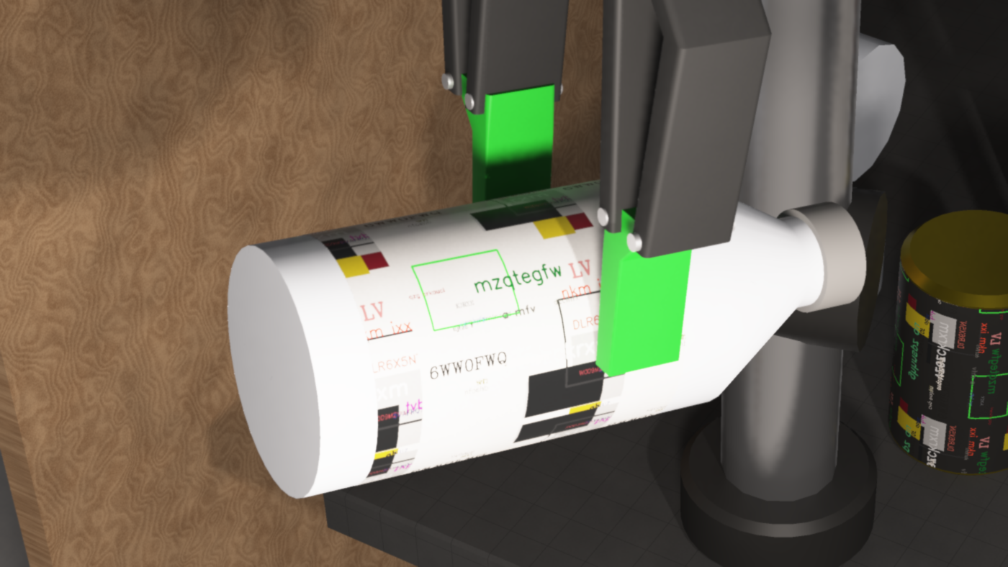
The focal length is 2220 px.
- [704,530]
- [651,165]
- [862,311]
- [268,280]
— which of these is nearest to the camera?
[651,165]

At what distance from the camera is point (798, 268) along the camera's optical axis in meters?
0.617

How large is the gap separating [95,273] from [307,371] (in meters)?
0.690

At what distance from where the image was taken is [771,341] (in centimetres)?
95.5

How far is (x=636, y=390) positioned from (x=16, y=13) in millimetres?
602

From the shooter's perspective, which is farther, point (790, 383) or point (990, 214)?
point (990, 214)

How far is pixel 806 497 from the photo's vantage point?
1.012 metres

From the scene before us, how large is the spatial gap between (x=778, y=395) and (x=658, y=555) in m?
0.112

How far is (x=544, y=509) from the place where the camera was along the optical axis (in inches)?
41.93

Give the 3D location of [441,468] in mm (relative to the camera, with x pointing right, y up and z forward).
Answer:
(-31, -91, 1091)

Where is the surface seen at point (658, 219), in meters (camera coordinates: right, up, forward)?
(0.037, 0.015, 0.528)

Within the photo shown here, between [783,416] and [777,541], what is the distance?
6.1 centimetres

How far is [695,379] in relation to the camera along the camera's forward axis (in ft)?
1.949

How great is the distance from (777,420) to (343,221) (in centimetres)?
49.5

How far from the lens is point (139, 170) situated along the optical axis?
3.994ft

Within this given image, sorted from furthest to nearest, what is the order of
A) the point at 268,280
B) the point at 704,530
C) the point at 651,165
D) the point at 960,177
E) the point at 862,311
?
the point at 960,177 → the point at 704,530 → the point at 862,311 → the point at 268,280 → the point at 651,165

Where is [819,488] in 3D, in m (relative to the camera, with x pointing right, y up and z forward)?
(0.144, -0.094, 1.014)

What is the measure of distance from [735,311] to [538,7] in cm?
9.7

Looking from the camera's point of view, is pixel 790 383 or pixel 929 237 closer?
pixel 790 383

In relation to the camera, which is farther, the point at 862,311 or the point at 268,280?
the point at 862,311

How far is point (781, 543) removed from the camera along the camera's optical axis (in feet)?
3.284

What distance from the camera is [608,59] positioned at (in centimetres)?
53.0

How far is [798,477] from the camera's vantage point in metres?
1.003
